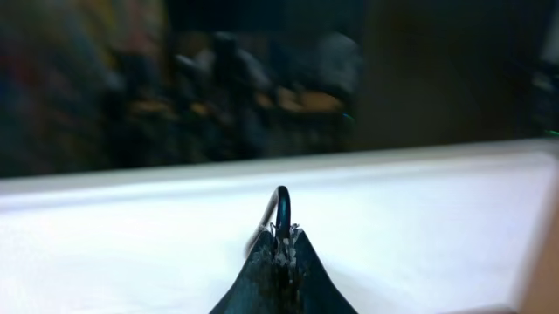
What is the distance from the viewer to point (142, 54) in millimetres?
388

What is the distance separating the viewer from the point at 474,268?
0.59 m

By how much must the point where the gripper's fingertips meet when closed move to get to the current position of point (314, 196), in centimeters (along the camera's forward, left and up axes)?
(36.2, -6.1, -3.1)

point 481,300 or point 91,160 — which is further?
point 481,300

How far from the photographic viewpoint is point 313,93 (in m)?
0.46

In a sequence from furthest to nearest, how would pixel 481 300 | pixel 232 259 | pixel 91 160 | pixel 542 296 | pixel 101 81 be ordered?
1. pixel 481 300
2. pixel 542 296
3. pixel 232 259
4. pixel 91 160
5. pixel 101 81

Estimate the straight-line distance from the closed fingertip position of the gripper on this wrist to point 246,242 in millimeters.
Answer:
384

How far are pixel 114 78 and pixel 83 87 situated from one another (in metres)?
0.04

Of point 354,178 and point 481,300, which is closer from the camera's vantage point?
point 354,178

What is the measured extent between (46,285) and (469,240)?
0.74 m

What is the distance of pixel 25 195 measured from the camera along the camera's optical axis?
38.7 centimetres

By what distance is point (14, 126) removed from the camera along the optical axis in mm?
382

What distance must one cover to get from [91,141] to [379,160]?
452 millimetres

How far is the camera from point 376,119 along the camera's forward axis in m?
0.49

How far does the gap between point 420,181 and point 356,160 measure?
119mm

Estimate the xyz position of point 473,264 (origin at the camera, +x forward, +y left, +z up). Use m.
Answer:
(0.583, -0.409, -0.226)

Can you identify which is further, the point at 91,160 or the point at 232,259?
the point at 232,259

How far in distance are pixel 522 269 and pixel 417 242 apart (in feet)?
0.89

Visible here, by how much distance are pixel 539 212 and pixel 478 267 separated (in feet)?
0.52

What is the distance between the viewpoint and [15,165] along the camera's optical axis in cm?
39.6

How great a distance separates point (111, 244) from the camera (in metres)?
0.42

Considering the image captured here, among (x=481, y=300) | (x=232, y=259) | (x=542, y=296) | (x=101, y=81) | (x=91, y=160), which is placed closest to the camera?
(x=101, y=81)

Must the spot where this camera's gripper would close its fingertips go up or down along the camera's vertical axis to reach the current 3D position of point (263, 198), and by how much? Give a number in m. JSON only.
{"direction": "down", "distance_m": 0.032}

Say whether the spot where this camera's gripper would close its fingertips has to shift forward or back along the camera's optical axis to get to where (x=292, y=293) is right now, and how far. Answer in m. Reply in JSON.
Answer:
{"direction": "back", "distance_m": 0.036}

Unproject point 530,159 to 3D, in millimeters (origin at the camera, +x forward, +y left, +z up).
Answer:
(512, -463, -6)

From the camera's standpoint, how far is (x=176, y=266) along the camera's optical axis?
0.45 meters

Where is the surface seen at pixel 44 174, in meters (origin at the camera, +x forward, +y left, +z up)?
(0.406, 0.336, -0.028)
